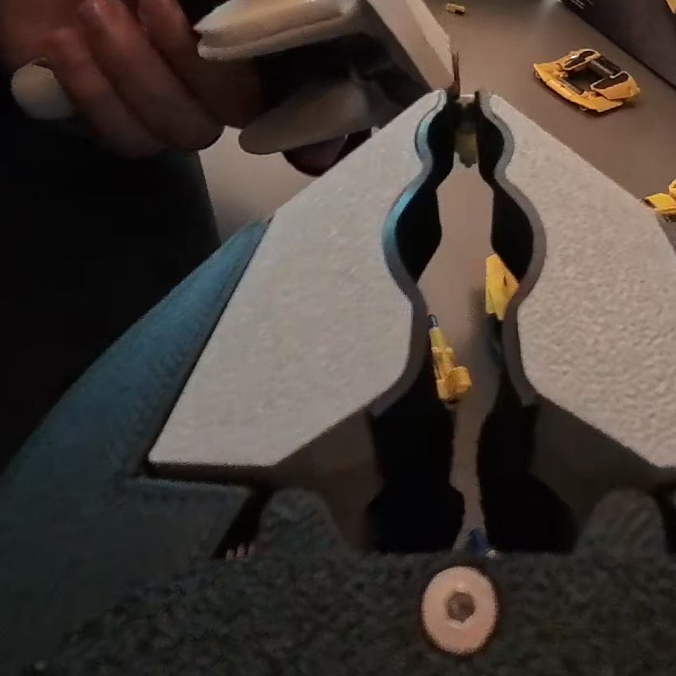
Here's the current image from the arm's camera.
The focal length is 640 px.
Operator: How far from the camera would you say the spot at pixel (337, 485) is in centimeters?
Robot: 7.6 centimeters.
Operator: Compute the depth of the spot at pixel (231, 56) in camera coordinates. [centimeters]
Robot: 16.9 centimeters.
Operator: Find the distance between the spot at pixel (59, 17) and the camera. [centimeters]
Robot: 23.3 centimeters.
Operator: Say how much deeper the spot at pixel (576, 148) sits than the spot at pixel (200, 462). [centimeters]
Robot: 34.7 centimeters.
